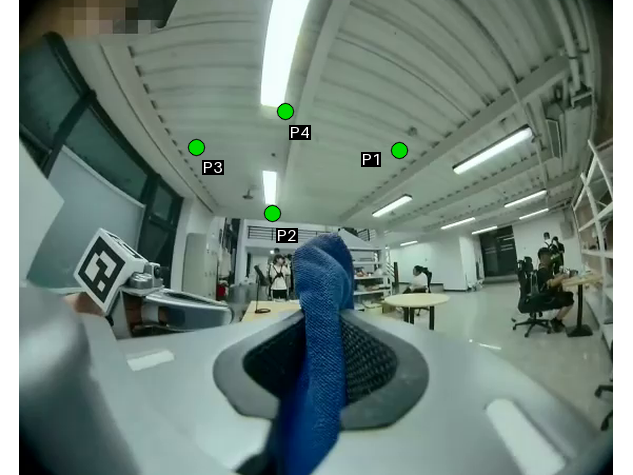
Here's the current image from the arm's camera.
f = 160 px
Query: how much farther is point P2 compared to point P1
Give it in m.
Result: roughly 2.37 meters
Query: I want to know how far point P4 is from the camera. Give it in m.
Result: roughly 1.41 meters
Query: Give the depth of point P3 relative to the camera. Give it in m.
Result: roughly 1.82 meters
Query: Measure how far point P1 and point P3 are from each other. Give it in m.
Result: roughly 2.94 meters
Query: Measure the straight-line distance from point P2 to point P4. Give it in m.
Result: roughly 3.06 meters
